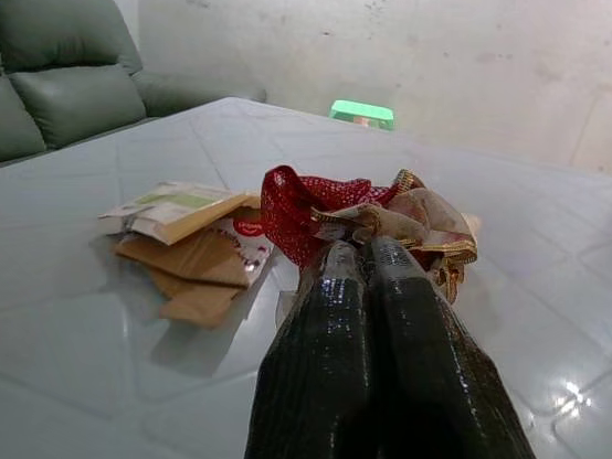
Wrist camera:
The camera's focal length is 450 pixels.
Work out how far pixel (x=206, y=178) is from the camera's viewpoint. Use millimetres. 522 millimeters
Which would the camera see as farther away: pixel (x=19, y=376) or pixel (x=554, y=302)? pixel (x=554, y=302)
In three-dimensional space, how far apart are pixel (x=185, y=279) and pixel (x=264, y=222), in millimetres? 199 millimeters
